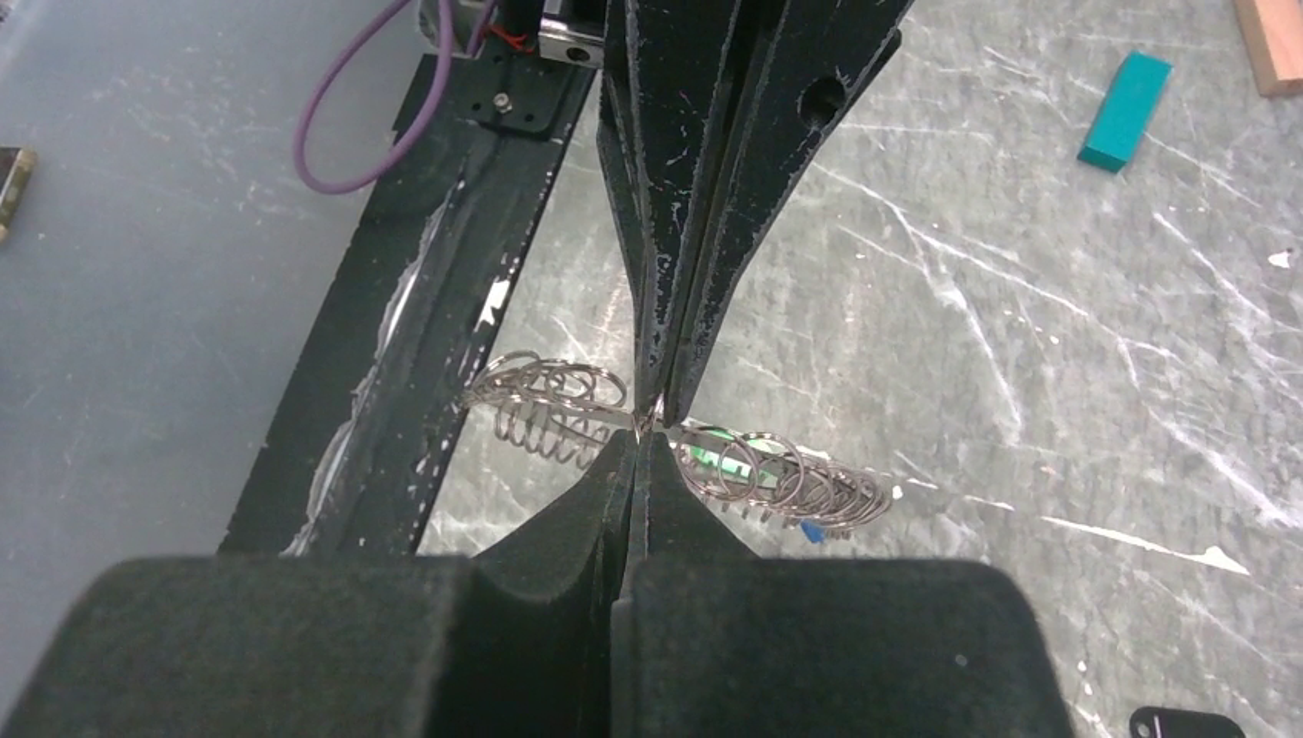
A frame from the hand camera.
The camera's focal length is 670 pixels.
the teal block depth: 401 mm
object width the teal block: 29 mm
